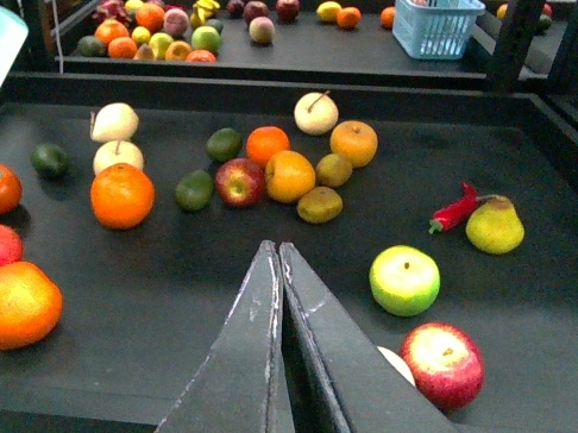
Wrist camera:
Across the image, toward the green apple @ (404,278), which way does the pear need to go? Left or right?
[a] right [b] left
b
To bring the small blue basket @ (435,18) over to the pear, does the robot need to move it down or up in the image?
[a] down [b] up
a
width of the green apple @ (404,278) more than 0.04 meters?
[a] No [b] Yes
b
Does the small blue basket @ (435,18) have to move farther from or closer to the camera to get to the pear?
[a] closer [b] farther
a
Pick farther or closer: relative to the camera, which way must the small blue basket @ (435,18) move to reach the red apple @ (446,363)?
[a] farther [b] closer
b
